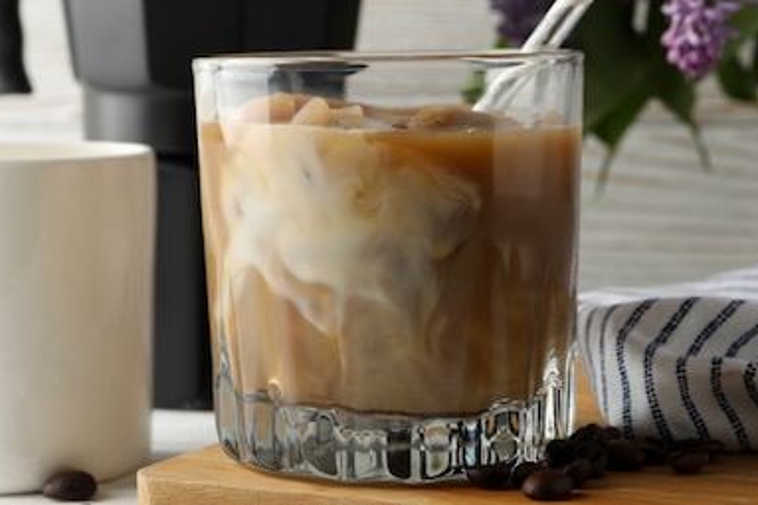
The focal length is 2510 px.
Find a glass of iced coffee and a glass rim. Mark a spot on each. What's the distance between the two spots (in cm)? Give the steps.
Glass of iced coffee: pixel (388, 256), depth ~ 55.3 cm
Glass rim: pixel (379, 56), depth ~ 55.8 cm
Offset in the image plane ~ 4.4 cm
Depth offset = 55.8 - 55.3 = 0.5 cm
Distance = sqrt(offset in the image plane**2 + depth offset**2) = sqrt(4.4**2 + 0.5**2) = 4.4 cm
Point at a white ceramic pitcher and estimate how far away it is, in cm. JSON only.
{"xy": [14, 309], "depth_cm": 61.3}
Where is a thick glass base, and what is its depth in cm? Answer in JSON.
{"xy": [386, 438], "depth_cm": 55.7}
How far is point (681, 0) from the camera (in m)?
0.713
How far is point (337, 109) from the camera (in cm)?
55.8
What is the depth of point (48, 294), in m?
0.615
